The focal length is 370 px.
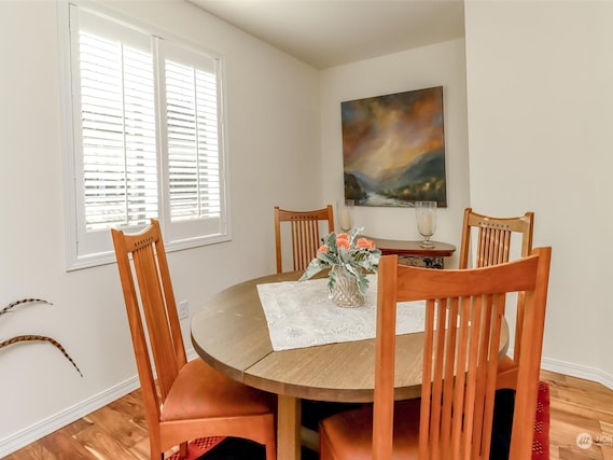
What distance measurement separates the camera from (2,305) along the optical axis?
5.71ft

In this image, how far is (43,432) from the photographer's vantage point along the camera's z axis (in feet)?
6.12

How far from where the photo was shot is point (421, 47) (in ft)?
11.3

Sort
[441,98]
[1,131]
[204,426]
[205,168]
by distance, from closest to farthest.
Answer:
[204,426] → [1,131] → [205,168] → [441,98]

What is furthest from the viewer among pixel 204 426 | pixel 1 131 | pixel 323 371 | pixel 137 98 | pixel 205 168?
pixel 205 168

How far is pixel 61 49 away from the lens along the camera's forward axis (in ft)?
6.31

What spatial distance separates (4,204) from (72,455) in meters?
1.20

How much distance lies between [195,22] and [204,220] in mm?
1413

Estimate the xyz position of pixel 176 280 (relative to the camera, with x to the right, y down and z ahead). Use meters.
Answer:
(-0.90, 0.35, 2.57)

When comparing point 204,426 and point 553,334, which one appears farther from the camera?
point 553,334

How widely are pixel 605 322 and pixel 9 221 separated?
327 centimetres

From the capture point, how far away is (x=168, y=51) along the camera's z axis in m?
2.47

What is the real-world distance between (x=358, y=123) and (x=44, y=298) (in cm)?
302

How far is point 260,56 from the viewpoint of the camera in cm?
325

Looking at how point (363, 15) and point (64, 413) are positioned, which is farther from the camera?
point (363, 15)

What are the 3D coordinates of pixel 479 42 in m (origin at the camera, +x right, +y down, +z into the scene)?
(1.18, -1.27, 2.50)

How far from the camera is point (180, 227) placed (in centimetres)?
259

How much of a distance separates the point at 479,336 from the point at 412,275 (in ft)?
0.75

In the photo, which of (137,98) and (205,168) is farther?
(205,168)

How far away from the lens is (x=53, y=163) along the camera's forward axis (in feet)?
6.27

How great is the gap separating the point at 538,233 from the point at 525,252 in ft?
3.46

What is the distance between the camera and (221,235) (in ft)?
9.52

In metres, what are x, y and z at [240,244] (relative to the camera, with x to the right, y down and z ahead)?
(-0.54, 0.12, 3.08)
